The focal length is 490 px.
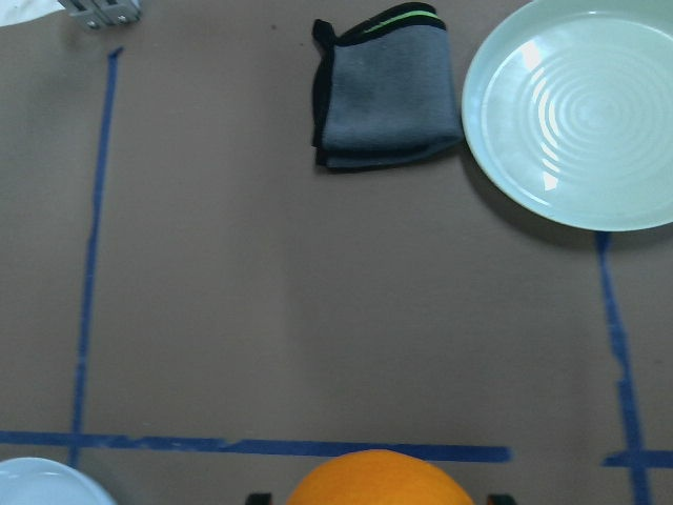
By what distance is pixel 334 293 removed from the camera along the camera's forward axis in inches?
14.18

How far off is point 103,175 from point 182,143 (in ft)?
0.258

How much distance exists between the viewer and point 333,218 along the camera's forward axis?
0.374 metres

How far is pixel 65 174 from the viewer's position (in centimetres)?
44.2

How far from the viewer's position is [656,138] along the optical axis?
33.2 centimetres

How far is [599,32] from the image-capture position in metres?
0.358

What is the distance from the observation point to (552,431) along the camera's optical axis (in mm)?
308

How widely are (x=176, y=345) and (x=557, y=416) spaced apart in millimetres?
276

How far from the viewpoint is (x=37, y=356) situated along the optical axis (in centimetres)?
40.3

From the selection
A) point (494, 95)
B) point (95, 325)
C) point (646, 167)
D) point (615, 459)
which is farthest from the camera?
point (95, 325)

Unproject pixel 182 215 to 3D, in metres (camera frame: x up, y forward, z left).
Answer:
(0.030, 0.404, 0.129)

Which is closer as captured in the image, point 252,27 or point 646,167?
point 646,167

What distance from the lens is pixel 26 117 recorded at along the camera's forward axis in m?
0.469

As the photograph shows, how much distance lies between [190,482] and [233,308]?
127 millimetres

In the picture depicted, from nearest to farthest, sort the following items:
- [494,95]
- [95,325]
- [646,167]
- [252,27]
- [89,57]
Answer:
1. [646,167]
2. [494,95]
3. [95,325]
4. [252,27]
5. [89,57]

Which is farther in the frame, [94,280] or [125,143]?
[125,143]

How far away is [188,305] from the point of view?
38.4 cm

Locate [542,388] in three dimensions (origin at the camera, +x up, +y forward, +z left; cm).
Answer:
(-8.9, 31.5, -13.2)

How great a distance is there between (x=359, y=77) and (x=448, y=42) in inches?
2.87

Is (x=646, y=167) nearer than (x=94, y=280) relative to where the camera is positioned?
Yes

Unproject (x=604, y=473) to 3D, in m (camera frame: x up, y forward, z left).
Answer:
(-0.136, 0.296, -0.163)

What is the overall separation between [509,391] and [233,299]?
0.209m

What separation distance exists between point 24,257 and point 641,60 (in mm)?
522
